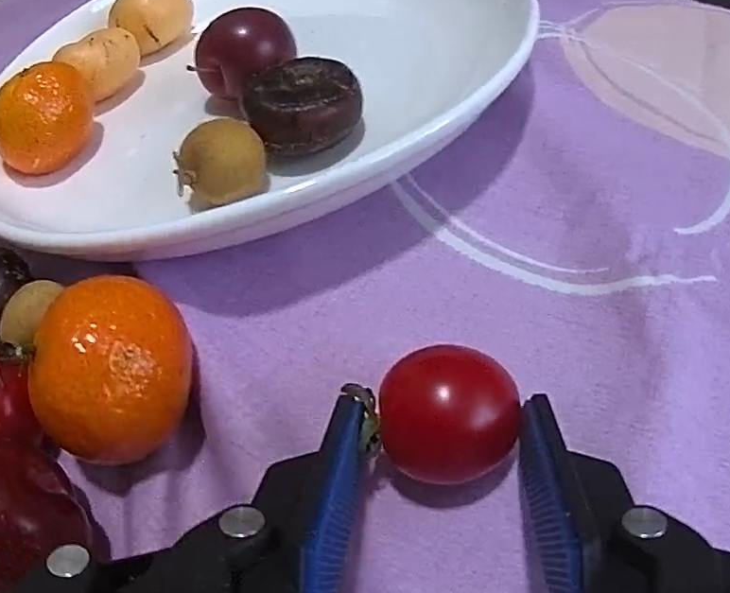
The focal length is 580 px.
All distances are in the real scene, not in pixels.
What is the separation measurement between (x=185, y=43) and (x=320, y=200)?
0.613 feet

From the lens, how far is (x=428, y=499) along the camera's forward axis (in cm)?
12.6

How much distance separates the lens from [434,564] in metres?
0.117

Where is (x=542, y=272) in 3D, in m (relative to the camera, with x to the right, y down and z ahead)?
(0.051, -0.007, 0.161)

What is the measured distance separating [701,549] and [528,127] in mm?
172

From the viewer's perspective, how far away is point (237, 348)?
160 mm

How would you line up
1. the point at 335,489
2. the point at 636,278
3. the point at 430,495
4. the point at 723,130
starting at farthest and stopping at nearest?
the point at 723,130 > the point at 636,278 > the point at 430,495 > the point at 335,489

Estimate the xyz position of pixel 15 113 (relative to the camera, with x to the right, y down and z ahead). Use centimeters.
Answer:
(-14.0, -6.8, 19.0)

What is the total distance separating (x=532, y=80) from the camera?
0.732 ft

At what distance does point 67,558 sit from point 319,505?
1.56 inches

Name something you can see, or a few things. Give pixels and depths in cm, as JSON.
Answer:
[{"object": "white oval plate", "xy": [410, 25], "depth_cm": 25.2}, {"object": "red cherry tomato", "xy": [449, 414], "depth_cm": 11.4}]

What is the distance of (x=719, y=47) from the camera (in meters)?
0.233

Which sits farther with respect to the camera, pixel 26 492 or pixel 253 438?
pixel 253 438

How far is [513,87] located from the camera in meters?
0.221

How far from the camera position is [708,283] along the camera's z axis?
14.9 centimetres

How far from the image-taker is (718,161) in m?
0.181

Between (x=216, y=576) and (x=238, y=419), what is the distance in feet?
0.251

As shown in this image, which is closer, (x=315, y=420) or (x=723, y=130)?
(x=315, y=420)
